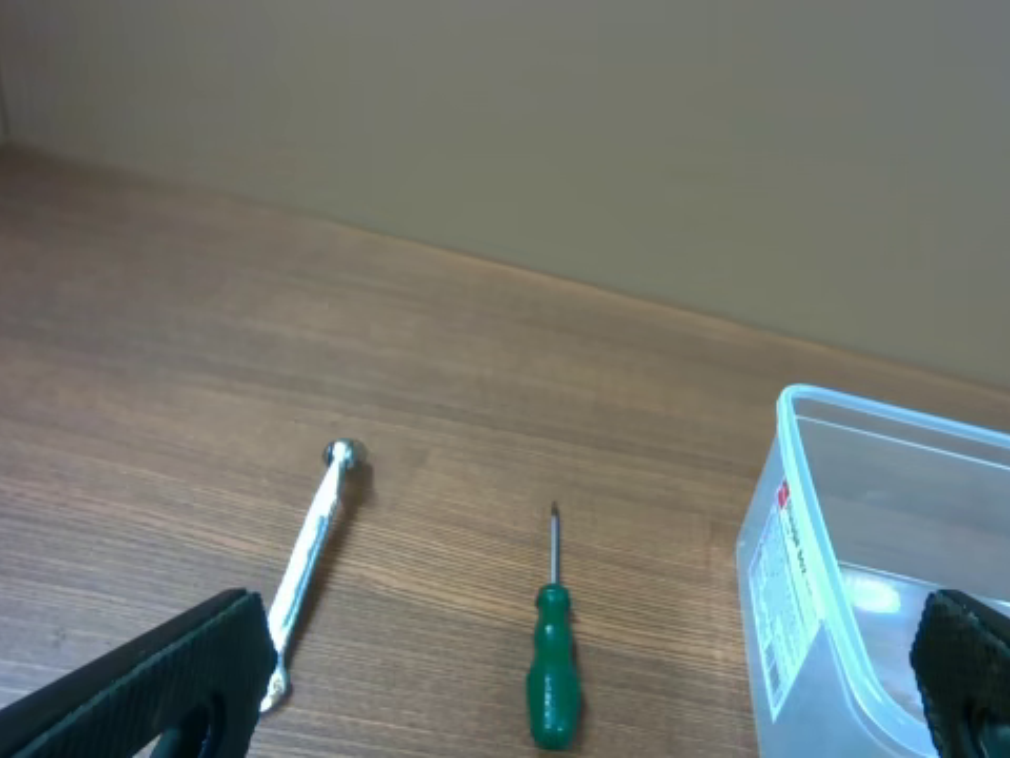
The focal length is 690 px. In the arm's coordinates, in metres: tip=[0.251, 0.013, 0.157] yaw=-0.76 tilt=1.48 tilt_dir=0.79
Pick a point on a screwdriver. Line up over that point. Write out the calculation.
Screwdriver: pixel (552, 674)
Going straight down, the gripper lands: below the image
Error right in the image ≈ 0.018 m
Error up in the image ≈ 0.101 m
Image right, in the arm's axes = (cos(yaw), sin(yaw)) = (cos(-0.76), sin(-0.76)) = (0.725, -0.689)
Image up, in the arm's axes = (-sin(yaw), cos(yaw)) = (0.689, 0.725)
Move = error right · image right + error up · image up = 0.018 · (0.725, -0.689) + 0.101 · (0.689, 0.725) = (0.083, 0.061) m
Target = tip + move = (0.251, 0.013) + (0.083, 0.061) = (0.334, 0.074) m
Distance to move = √(0.083² + 0.061²) = 0.103 m
Already lined up (within 0.02 m)? 0.103 ≥ 0.02, so no
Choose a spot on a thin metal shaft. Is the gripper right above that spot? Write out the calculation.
Thin metal shaft: pixel (552, 504)
Going straight down, the gripper lands: below the image
Error right in the image ≈ 0.014 m
Error up in the image ≈ 0.213 m
Image right, in the arm's axes = (cos(yaw), sin(yaw)) = (cos(-0.76), sin(-0.76)) = (0.725, -0.689)
Image up, in the arm's axes = (-sin(yaw), cos(yaw)) = (0.689, 0.725)
Move = error right · image right + error up · image up = 0.014 · (0.725, -0.689) + 0.213 · (0.689, 0.725) = (0.157, 0.145) m
Target = tip + move = (0.251, 0.013) + (0.157, 0.145) = (0.408, 0.158) m
Distance to move = √(0.157² + 0.145²) = 0.214 m
Lined up (within 0.02 m)? 0.214 ≥ 0.02, so no
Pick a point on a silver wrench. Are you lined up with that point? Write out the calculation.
Silver wrench: pixel (341, 455)
Going straight down, the gripper lands: below the image
Error right in the image ≈ -0.093 m
Error up in the image ≈ 0.201 m
Image right, in the arm's axes = (cos(yaw), sin(yaw)) = (cos(-0.76), sin(-0.76)) = (0.725, -0.689)
Image up, in the arm's axes = (-sin(yaw), cos(yaw)) = (0.689, 0.725)
Move = error right · image right + error up · image up = -0.093 · (0.725, -0.689) + 0.201 · (0.689, 0.725) = (0.071, 0.210) m
Target = tip + move = (0.251, 0.013) + (0.071, 0.210) = (0.322, 0.223) m
Distance to move = √(0.071² + 0.210²) = 0.222 m
Lined up (within 0.02 m)? 0.222 ≥ 0.02, so no
